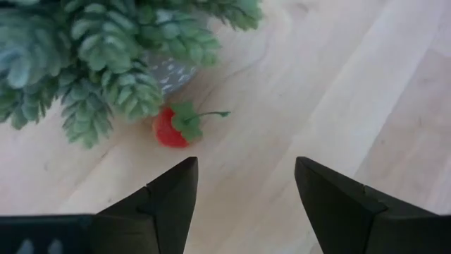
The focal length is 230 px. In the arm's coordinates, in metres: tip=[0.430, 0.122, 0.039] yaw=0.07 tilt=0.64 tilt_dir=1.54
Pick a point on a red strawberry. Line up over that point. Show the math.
Red strawberry: pixel (170, 127)
Spot straight below the gripper: (238, 176)
Offset right in the image: about -0.044 m
Offset up in the image: about 0.030 m
Image right, in the arm's axes = (cos(yaw), sin(yaw)) = (cos(0.07), sin(0.07)) = (0.998, 0.070)
Image up, in the arm's axes = (-sin(yaw), cos(yaw)) = (-0.070, 0.998)
Move = offset right * image right + offset up * image up = -0.044 * (0.998, 0.070) + 0.030 * (-0.070, 0.998) = (-0.046, 0.027) m
Target = tip + move = (0.430, 0.122) + (-0.046, 0.027) = (0.384, 0.149) m
Distance to move = sqrt((-0.046)^2 + 0.027^2) = 0.053 m
Lined up before moving (within 0.02 m)? 0.053 >= 0.02, so no
